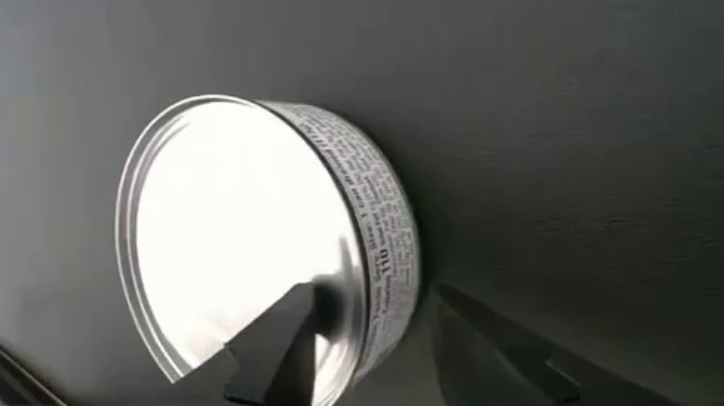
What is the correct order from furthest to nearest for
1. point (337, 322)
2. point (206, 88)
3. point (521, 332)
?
point (206, 88) → point (337, 322) → point (521, 332)

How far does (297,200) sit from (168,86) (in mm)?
84

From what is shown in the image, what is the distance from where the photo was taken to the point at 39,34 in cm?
18.9

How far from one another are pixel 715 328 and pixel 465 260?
49mm

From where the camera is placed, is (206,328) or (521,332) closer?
(521,332)

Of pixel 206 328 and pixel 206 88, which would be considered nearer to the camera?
pixel 206 328

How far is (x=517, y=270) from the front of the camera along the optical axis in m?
0.112

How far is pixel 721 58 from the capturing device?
9.1cm

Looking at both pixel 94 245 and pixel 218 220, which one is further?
pixel 94 245

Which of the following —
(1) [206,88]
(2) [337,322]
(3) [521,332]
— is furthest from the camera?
(1) [206,88]

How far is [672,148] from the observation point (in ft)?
0.314

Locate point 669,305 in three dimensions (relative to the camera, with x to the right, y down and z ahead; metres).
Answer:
(0.061, 0.021, 0.099)

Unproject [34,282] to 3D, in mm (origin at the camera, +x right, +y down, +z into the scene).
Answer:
(-158, 38, 217)

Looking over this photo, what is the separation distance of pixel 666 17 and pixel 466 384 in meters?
0.076

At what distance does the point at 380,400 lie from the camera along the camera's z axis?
0.433 ft

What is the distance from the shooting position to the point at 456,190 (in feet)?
0.380

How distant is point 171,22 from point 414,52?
0.280ft

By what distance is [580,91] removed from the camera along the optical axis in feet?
0.334

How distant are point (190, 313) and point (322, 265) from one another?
0.045 meters

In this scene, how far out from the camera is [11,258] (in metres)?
0.225

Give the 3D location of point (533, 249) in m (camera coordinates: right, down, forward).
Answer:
(0.038, 0.010, 0.109)

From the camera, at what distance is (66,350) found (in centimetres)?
21.1

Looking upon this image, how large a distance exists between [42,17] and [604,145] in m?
0.208
